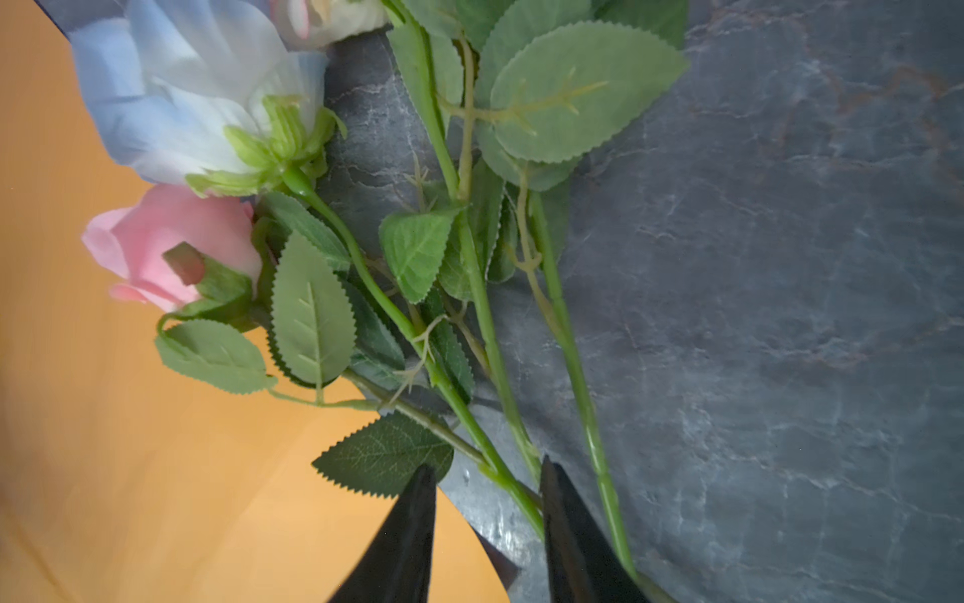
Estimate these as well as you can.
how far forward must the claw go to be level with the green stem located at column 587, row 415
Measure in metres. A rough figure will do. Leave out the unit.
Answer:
0.03
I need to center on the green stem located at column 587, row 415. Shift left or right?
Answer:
right
